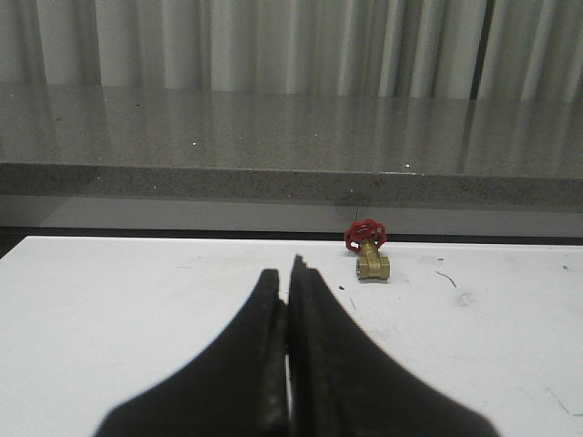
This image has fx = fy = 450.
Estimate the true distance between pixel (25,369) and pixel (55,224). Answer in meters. 0.266
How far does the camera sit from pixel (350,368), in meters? 0.072
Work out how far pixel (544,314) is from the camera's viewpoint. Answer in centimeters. 45.0
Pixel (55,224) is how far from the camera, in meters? 0.582
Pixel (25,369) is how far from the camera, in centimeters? 35.6
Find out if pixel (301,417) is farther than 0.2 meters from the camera no
